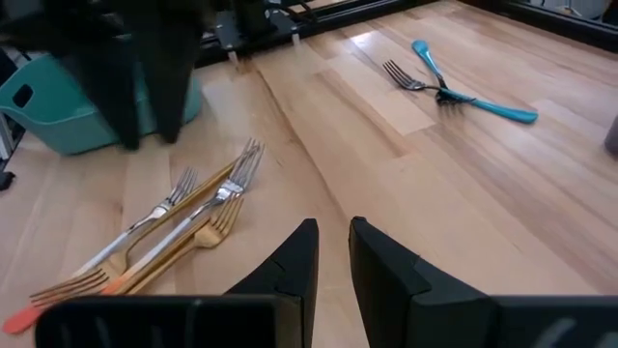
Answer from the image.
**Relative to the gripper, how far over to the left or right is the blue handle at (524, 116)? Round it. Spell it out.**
Twenty centimetres to the right

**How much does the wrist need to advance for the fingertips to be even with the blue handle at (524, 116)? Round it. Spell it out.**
Twenty-one centimetres

